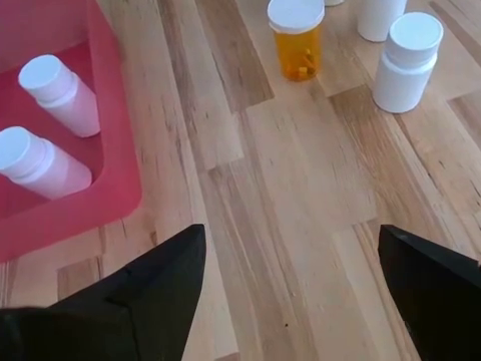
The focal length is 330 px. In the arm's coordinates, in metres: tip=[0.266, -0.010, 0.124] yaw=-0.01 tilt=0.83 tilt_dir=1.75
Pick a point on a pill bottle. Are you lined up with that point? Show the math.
Pill bottle: at (23, 155)
Spot straight below the gripper: (319, 291)
Error right in the picture: about -0.198 m
Error up in the picture: about 0.084 m
Picture right, in the arm's axes = (cos(yaw), sin(yaw)) = (cos(-0.01), sin(-0.01)) = (1.000, -0.010)
Picture up, in the arm's axes = (-sin(yaw), cos(yaw)) = (0.010, 1.000)
Move = error right * picture right + error up * picture up = -0.198 * (1.000, -0.010) + 0.084 * (0.010, 1.000) = (-0.197, 0.086) m
New position = tip + move = (0.266, -0.010) + (-0.197, 0.086) = (0.069, 0.076) m
Length of the move = sqrt((-0.197)^2 + 0.086^2) = 0.215 m
Lined up (within 0.02 m)? 0.215 >= 0.02, so no
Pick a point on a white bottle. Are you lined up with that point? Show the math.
White bottle: at (50, 81)
Spot straight below the gripper: (319, 291)
Error right in the picture: about -0.199 m
Error up in the picture: about 0.151 m
Picture right, in the arm's axes = (cos(yaw), sin(yaw)) = (cos(-0.01), sin(-0.01)) = (1.000, -0.010)
Picture up, in the arm's axes = (-sin(yaw), cos(yaw)) = (0.010, 1.000)
Move = error right * picture right + error up * picture up = -0.199 * (1.000, -0.010) + 0.151 * (0.010, 1.000) = (-0.197, 0.153) m
New position = tip + move = (0.266, -0.010) + (-0.197, 0.153) = (0.069, 0.143) m
Length of the move = sqrt((-0.197)^2 + 0.153^2) = 0.249 m
Lined up (within 0.02 m)? 0.249 >= 0.02, so no
